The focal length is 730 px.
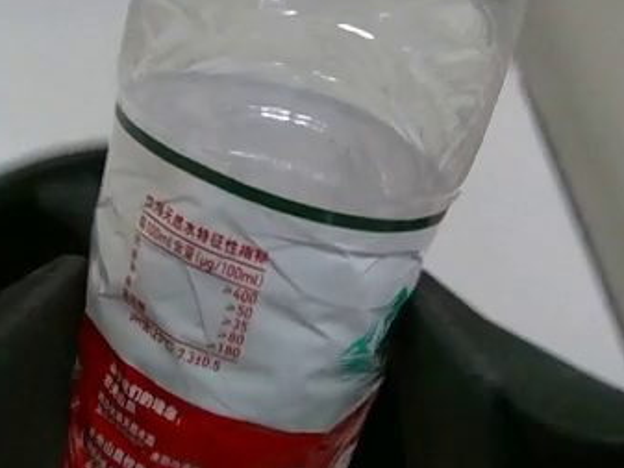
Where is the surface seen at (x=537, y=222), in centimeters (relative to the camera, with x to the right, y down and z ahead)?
(22.8, -1.2, 75.4)

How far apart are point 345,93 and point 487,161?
653 mm

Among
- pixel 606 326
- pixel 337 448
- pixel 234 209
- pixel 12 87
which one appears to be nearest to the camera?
pixel 234 209

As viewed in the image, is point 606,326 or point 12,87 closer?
point 12,87

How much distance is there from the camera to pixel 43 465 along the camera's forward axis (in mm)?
119

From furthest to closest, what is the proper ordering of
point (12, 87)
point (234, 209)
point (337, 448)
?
point (12, 87) > point (337, 448) > point (234, 209)

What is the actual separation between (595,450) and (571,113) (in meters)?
0.826

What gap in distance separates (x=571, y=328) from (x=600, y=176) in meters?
0.183

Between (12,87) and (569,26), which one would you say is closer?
(12,87)

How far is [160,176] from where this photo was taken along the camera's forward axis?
0.110 metres

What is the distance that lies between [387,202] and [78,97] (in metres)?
0.485

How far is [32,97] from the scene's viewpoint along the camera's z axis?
527 millimetres

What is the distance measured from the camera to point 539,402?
3.11 inches

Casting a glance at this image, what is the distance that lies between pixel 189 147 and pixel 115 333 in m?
0.035

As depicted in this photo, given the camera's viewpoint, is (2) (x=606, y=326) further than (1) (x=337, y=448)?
Yes

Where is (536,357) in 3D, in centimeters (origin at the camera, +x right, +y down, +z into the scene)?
(2.8, 1.6, 9.6)

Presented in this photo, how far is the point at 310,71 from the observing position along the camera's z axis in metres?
0.117

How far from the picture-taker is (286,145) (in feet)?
0.361

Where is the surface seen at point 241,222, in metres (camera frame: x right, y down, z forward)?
(-0.011, -0.002, 0.108)

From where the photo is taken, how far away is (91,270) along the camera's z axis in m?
0.126

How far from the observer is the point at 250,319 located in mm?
112

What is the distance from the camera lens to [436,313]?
11.4 cm
